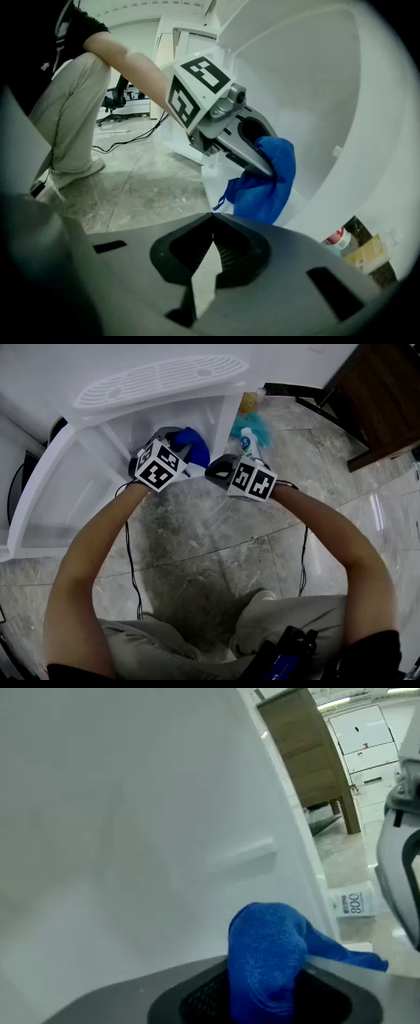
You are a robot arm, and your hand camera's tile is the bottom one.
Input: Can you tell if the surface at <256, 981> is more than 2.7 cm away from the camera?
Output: Yes
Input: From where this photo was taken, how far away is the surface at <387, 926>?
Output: Roughly 14.1 cm.
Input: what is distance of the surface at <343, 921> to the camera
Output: That's 20.9 cm.
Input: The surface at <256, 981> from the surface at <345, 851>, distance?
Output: Straight line: 57.1 cm.
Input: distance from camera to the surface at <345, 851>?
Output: Roughly 42.5 cm from the viewpoint.
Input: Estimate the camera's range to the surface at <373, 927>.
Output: That's 15.8 cm.
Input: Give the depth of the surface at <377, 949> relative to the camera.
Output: 12.5 cm, roughly.
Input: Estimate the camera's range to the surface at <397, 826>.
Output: The depth is 7.3 cm.
